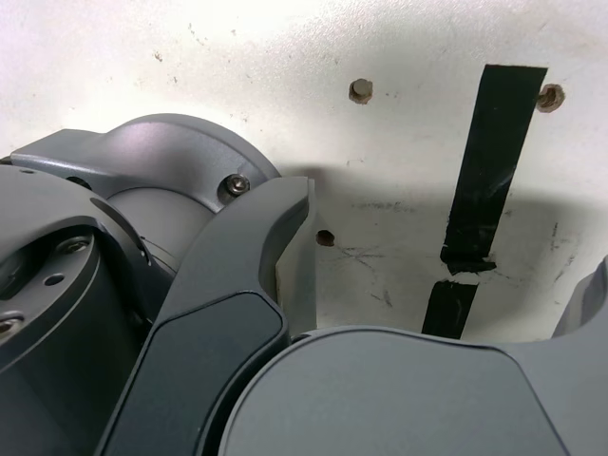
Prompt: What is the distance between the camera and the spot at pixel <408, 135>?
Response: 135 mm.

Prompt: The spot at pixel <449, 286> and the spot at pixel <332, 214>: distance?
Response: 64 mm or so.

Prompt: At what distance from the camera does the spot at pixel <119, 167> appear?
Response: The depth is 134 mm.

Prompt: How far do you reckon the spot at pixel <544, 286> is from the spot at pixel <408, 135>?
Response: Straight line: 93 mm.

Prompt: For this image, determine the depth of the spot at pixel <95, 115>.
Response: The spot at pixel <95, 115> sits about 152 mm away.

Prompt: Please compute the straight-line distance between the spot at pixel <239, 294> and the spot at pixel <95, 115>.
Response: The distance is about 123 mm.

